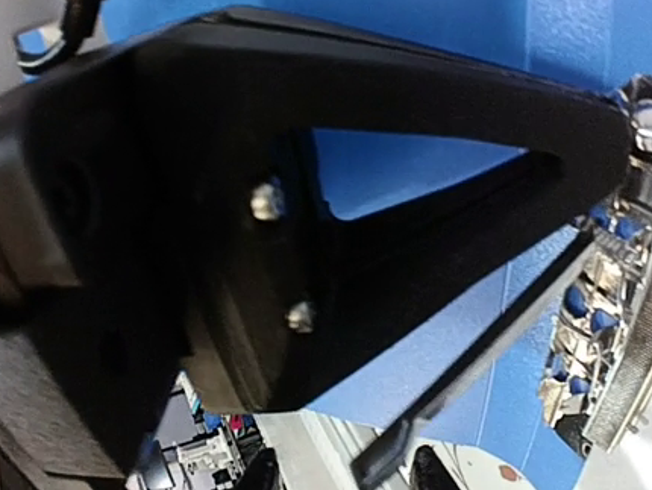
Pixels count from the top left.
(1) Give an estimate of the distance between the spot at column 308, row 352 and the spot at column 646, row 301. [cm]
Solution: 6.7 centimeters.
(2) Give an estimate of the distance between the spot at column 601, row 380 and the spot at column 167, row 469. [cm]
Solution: 385.7 centimeters.
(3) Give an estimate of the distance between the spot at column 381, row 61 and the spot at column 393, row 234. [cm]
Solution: 4.0 centimeters.
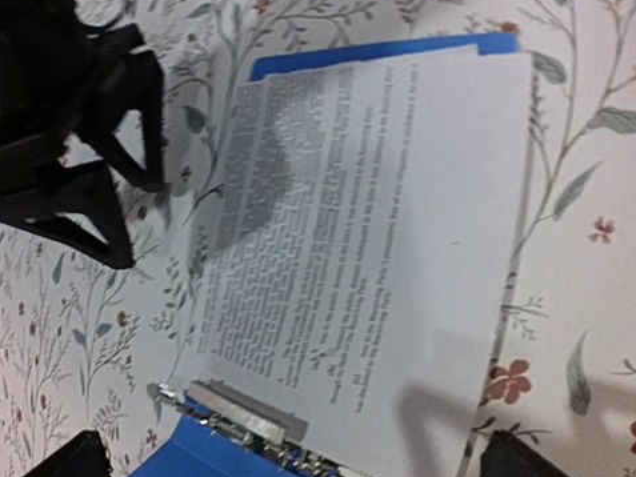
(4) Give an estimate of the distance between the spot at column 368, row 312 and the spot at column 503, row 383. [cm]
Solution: 6.6 centimeters.
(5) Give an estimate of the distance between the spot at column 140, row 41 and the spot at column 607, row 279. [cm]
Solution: 24.1 centimeters.
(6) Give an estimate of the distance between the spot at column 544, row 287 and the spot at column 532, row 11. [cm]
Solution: 12.6 centimeters.
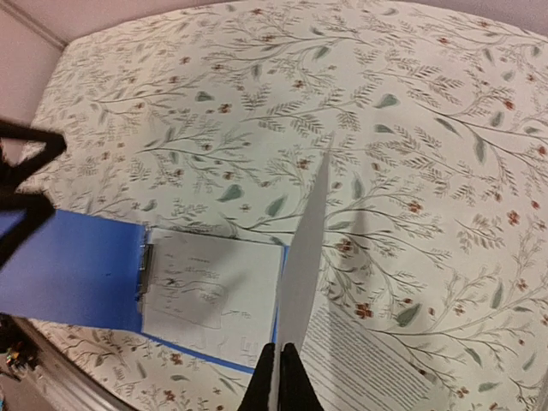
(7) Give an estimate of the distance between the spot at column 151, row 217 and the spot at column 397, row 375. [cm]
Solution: 37.6 centimeters.
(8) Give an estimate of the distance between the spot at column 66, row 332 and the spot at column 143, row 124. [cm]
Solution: 40.3 centimeters.
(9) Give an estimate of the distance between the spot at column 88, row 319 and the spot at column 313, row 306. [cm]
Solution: 30.7 centimeters.
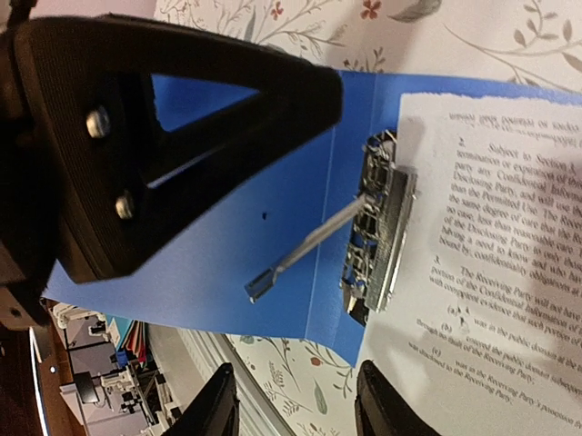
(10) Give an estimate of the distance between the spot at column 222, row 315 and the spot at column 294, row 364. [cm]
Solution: 7.8 centimeters.
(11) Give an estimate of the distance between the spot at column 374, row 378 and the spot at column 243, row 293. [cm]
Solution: 11.0 centimeters.
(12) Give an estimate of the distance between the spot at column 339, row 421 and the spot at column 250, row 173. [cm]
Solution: 18.9 centimeters.
